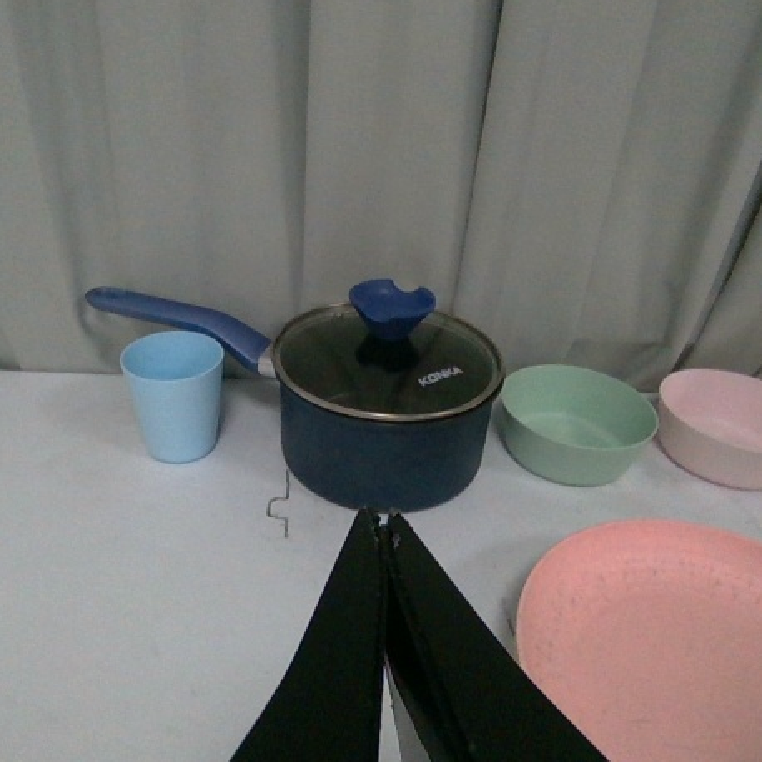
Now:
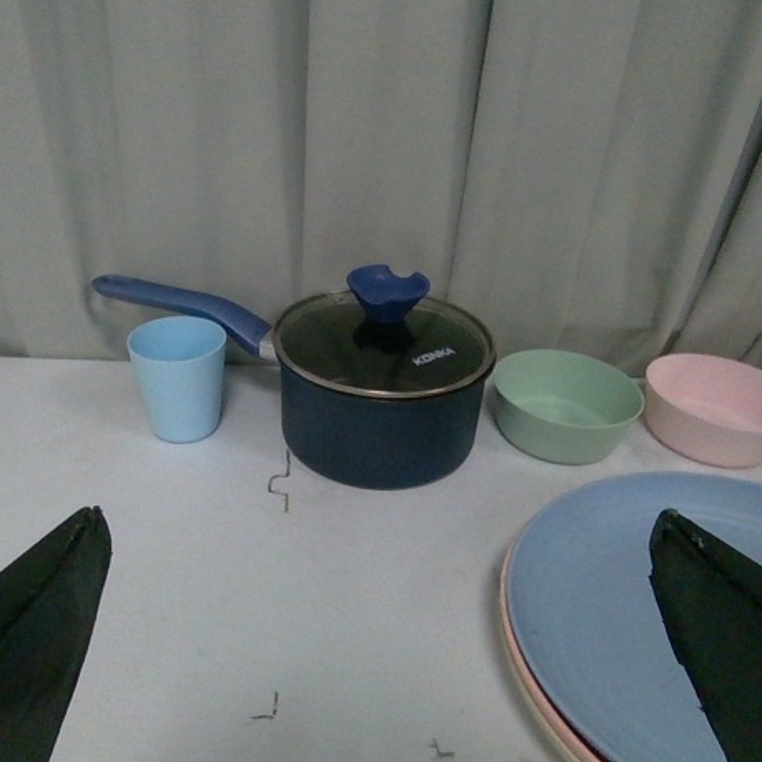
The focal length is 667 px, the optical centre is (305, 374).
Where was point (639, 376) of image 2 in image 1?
[652, 392]
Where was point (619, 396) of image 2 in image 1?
[632, 415]
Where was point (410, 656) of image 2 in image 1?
hidden
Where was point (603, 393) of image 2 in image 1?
[614, 411]
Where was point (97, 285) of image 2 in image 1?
[90, 298]
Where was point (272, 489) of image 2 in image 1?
[270, 514]
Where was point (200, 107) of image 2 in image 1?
[196, 115]
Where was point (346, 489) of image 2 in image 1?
[348, 513]
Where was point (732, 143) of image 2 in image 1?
[751, 153]
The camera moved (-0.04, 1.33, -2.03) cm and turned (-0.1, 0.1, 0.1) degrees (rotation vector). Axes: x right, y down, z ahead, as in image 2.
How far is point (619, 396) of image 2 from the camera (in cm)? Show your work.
Match in image 1: (632, 415)
Lens distortion: small
With the camera's turn undone = (632, 415) rotated by (0.1, -0.1, -0.1) degrees = (631, 413)
Disparity in y = 413 - 396 = 17 px
Pixels from centre = 413 - 374 = 39 px
Depth = (focal length * move down - pixels from centre * move ahead) / disparity = (667 * 1.33 - 39 * (-2.03)) / 17 = (887.11 - (-79.17)) / 17 = 966.28 / 17 = 56.8 cm
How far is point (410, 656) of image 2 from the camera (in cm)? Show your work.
Match in image 1: hidden, so can't triangulate
Estimated depth ≈ 37.4 cm
